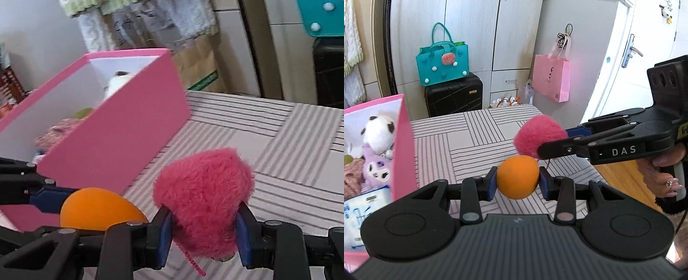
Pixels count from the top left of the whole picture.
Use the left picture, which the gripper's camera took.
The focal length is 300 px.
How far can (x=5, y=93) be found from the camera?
45.75 inches

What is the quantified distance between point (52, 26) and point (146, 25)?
512 mm

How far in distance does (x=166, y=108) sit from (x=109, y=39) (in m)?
0.782

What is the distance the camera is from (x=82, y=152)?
32.1 cm

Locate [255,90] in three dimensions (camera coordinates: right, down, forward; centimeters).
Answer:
(40.4, -24.4, 145.9)

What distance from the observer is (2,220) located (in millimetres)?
407

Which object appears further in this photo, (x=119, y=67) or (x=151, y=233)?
(x=119, y=67)

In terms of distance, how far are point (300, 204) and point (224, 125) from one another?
0.559 ft

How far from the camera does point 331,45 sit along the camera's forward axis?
772mm

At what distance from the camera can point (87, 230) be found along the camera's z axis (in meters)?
0.140

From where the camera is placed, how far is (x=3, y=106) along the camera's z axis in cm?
113.5

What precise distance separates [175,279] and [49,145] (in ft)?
0.909

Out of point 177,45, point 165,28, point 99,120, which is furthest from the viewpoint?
point 165,28

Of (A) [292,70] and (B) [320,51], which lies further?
(A) [292,70]

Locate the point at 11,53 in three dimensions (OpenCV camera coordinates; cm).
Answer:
(-82.4, -43.5, 137.1)

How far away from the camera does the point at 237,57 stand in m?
1.408

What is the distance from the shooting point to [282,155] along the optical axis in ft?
1.100
